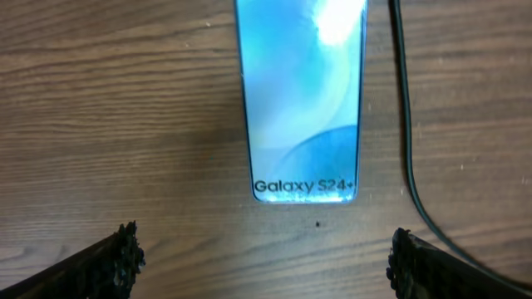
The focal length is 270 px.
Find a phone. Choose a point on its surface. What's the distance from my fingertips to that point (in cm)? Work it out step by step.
Where the fingertips would meet: pixel (263, 245), depth ≈ 9.5 cm
Phone: pixel (302, 36), depth ≈ 15.9 cm
Ahead = object depth - fingertip depth = 15.9 - 9.5 = 6.4 cm
Right of the fingertips ≈ 2.2 cm
Down from the fingertips ≈ -10.1 cm
Distance = √(ahead² + right² + down²) = √(6.4² + 2.2² + (-10.1)²) = 12.2 cm
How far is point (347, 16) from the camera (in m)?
0.154
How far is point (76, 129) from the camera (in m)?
0.204
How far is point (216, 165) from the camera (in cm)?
20.3
